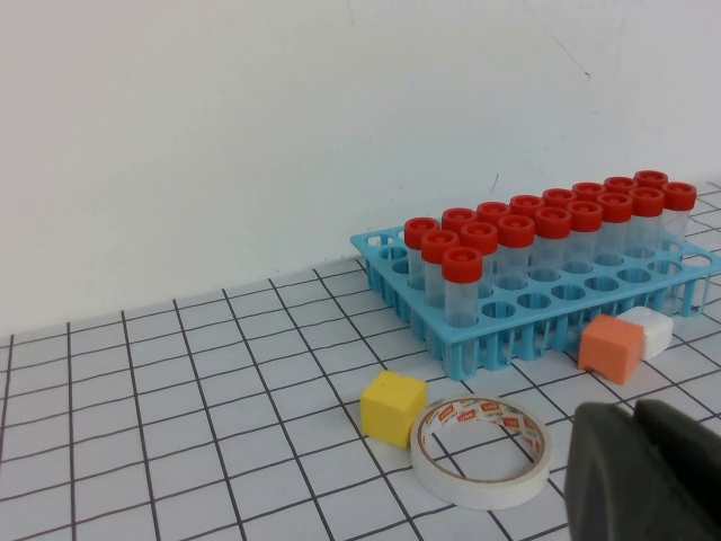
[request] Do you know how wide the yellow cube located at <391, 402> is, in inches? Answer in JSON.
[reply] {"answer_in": 1.6}
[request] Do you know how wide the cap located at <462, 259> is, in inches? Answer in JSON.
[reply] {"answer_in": 1.1}
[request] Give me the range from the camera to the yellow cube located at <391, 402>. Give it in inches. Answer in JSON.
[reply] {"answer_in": 18.2}
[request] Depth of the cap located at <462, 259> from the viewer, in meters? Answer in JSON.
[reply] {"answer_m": 0.506}
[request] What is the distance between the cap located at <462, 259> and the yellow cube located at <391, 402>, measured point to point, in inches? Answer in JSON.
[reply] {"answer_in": 4.7}
